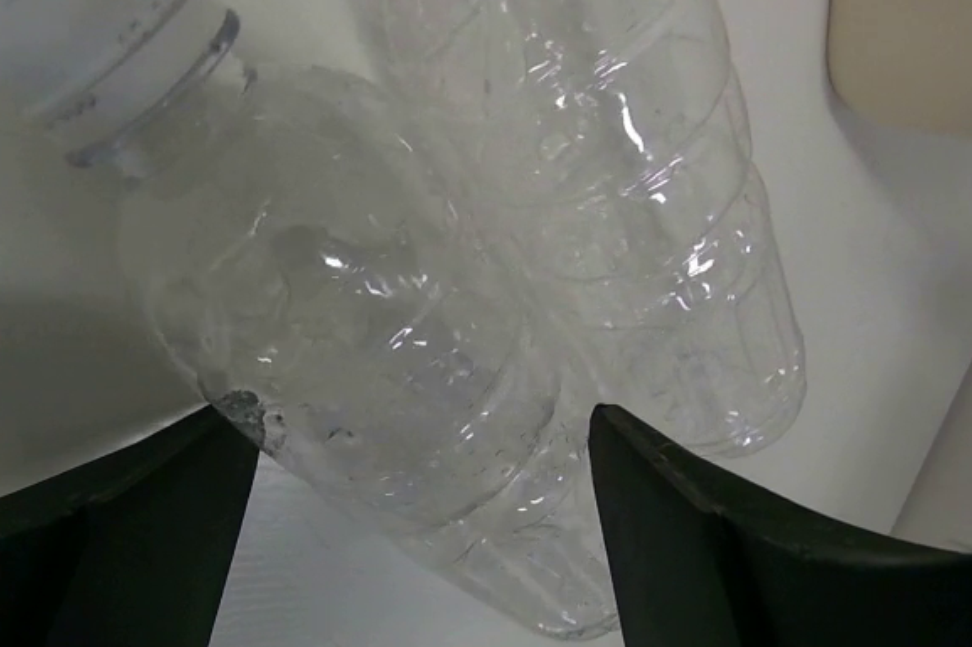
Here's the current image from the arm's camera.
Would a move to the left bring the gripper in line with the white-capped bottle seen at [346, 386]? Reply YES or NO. YES.
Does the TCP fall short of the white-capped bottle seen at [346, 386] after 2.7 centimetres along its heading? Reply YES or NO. NO.
